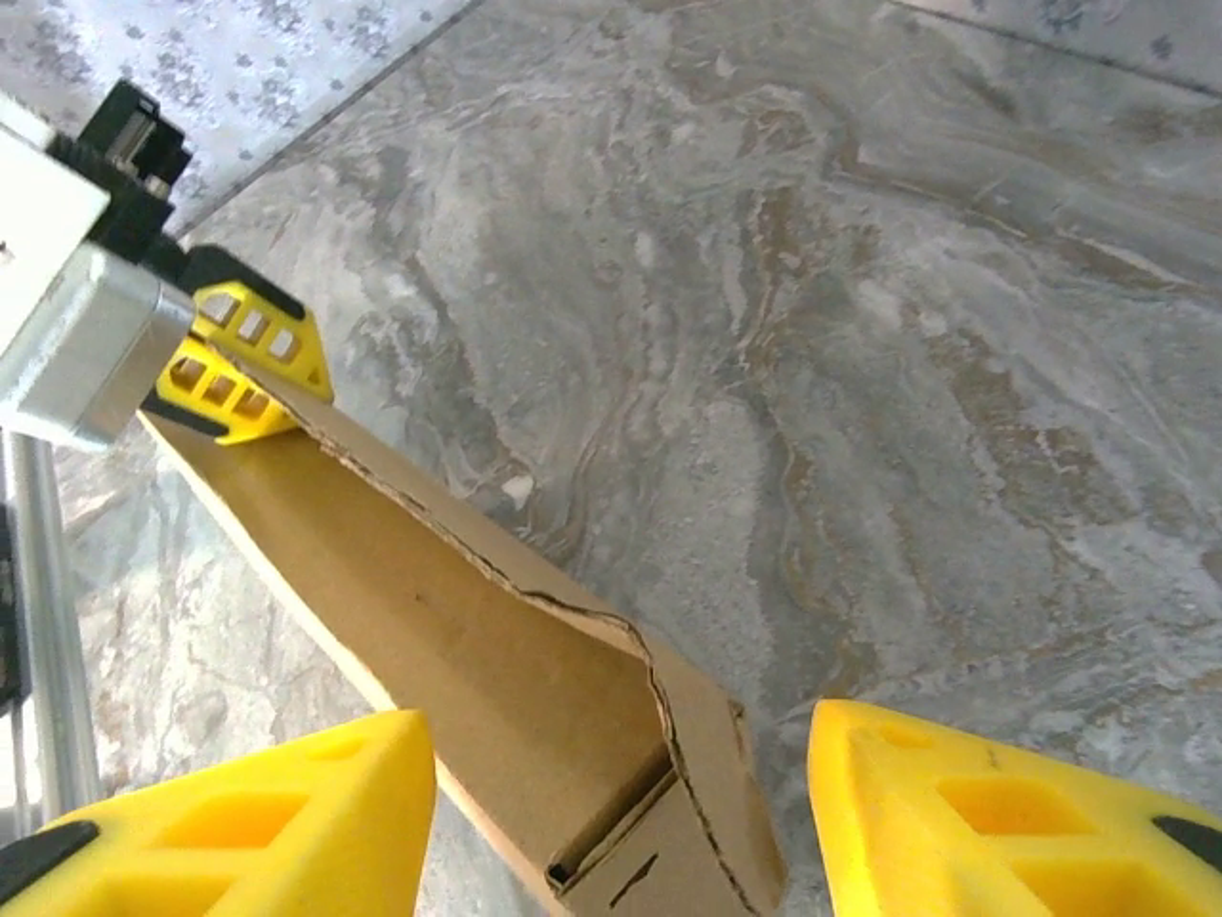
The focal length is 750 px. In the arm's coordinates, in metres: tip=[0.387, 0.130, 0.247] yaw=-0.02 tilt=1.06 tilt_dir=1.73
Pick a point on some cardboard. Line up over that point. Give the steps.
Cardboard: pixel (592, 753)
Spot straight below the gripper: (715, 807)
Offset right in the image ≈ -0.025 m
Offset up in the image ≈ 0.011 m
Image right, in the arm's axes = (cos(yaw), sin(yaw)) = (cos(-0.02), sin(-0.02)) = (1.000, -0.020)
Image up, in the arm's axes = (-sin(yaw), cos(yaw)) = (0.020, 1.000)
Move = offset right × image right + offset up × image up = -0.025 × (1.000, -0.020) + 0.011 × (0.020, 1.000) = (-0.025, 0.011) m
Target = tip + move = (0.387, 0.130) + (-0.025, 0.011) = (0.362, 0.141) m
Distance to move = √((-0.025)² + 0.011²) = 0.027 m
Lined up already (within 0.02 m)? 0.027 ≥ 0.02, so no
